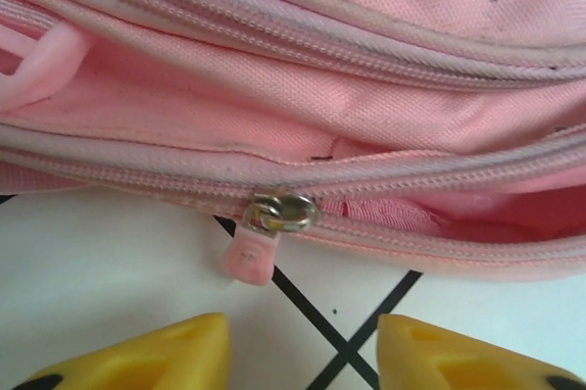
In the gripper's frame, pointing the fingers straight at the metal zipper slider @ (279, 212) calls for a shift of 0.2 inches left and 1.1 inches up.
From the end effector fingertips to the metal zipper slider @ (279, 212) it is 1.1 inches.
